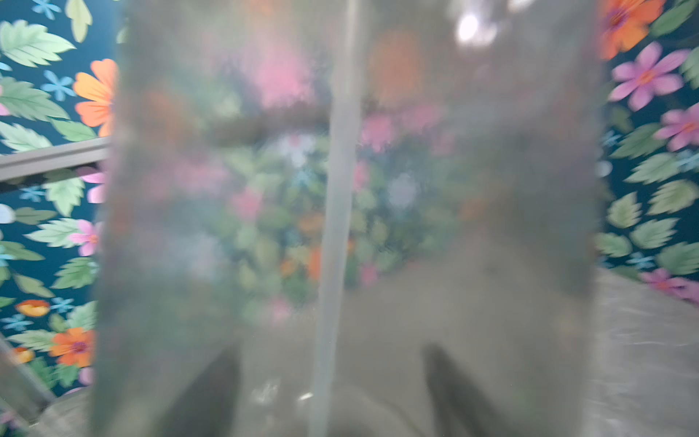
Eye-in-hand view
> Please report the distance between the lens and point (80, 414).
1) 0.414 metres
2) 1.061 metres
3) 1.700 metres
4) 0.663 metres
1
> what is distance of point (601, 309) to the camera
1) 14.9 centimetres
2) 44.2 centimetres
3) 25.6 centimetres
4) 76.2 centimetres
2
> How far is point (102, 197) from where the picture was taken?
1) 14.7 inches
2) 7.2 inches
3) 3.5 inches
1
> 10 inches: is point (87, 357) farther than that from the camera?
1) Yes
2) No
1
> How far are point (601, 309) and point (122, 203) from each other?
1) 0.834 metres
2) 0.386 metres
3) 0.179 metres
1
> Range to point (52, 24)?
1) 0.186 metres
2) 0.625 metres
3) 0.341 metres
3
